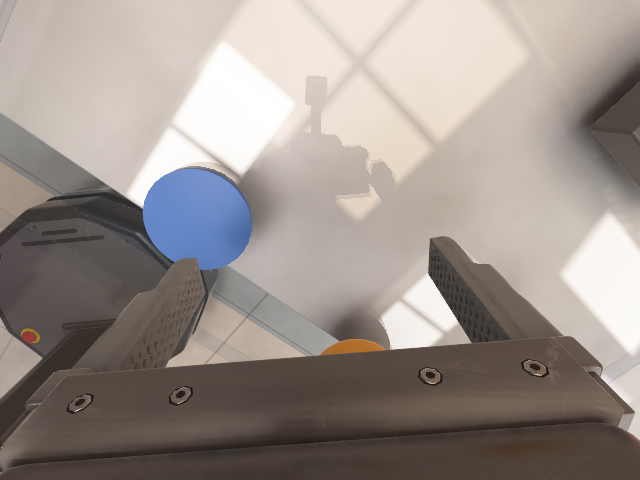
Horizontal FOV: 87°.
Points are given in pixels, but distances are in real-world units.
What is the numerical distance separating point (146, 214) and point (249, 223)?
6.2 cm

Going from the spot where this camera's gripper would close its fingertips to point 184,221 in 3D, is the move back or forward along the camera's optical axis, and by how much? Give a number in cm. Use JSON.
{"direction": "forward", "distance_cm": 4.3}

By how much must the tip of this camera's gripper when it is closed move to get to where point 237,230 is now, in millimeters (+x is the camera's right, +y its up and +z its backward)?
(-49, 18, -45)

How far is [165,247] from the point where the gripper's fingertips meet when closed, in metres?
0.108

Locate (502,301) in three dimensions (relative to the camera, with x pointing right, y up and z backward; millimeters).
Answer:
(58, -20, -107)

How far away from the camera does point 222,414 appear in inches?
2.48

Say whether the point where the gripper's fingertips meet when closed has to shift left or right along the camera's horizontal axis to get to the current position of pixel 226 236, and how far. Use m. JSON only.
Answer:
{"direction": "left", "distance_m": 0.056}

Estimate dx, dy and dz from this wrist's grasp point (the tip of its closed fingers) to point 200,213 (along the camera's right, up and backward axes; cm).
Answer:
(-7.0, 2.9, -4.1)

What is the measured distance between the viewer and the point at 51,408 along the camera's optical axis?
68mm

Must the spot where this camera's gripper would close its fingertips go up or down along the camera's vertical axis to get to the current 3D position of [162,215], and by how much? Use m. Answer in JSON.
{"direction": "up", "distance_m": 0.027}

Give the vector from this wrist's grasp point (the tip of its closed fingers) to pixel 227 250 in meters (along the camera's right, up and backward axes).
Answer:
(-0.056, 0.006, -0.051)

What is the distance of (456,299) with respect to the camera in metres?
0.130

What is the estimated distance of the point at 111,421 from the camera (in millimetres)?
64

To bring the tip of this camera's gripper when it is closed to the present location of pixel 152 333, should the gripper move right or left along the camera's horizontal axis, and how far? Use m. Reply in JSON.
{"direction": "left", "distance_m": 0.055}

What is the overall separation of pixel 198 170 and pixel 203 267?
6.3 centimetres

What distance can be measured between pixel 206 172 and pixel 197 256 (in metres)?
0.055

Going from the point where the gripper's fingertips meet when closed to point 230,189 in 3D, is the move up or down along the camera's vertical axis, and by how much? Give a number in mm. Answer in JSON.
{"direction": "up", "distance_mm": 42}

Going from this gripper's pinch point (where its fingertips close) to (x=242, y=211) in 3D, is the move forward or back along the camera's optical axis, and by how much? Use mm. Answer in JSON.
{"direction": "forward", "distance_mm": 41}

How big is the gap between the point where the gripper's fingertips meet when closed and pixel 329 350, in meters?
0.101

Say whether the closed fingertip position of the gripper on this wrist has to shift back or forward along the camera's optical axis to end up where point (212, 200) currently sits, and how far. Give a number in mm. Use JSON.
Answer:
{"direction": "forward", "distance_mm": 38}
